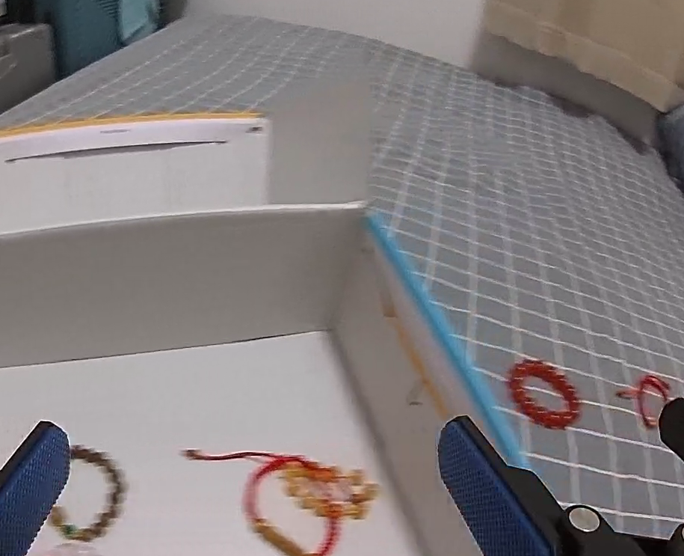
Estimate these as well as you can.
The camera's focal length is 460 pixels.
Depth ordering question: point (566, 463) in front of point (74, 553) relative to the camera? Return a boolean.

False

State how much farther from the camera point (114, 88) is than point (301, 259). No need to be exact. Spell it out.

Four hundred forty millimetres

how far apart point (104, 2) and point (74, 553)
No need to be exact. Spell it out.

One thousand one hundred twenty-six millimetres

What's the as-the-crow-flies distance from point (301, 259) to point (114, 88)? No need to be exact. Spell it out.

Six hundred ninety-two millimetres

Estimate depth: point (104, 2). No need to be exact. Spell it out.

Eight hundred forty-seven millimetres

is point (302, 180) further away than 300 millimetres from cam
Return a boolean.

True

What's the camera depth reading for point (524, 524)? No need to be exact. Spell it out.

Seventy-two millimetres

